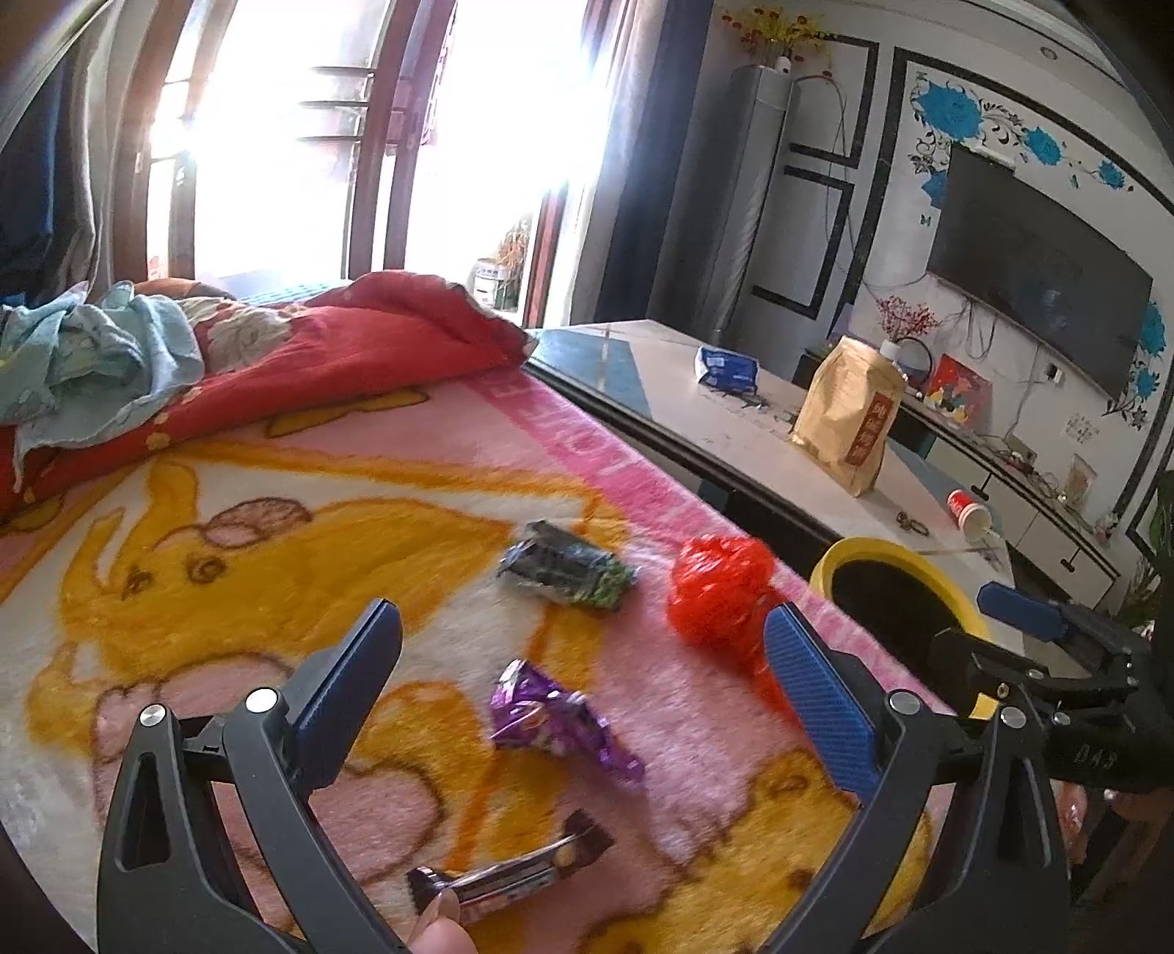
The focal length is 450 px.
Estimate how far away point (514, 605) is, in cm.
24.1
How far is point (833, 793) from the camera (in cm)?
16.4
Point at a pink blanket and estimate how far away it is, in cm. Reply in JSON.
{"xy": [221, 529], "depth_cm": 22.4}
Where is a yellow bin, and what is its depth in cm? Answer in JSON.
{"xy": [892, 580], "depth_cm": 45.6}
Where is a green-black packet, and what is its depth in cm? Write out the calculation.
Location: (566, 573)
Edge pixels: (514, 544), (623, 593)
Size in the image = √((623 − 514)² + (593 − 544)²) = 120 px
True size ≈ 7.1 cm
Depth = focal length × true size ÷ size in the image = 450 × 7.1 ÷ 120 = 26.6 cm
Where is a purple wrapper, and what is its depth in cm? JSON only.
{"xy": [558, 723], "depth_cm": 15.4}
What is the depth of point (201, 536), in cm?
21.3
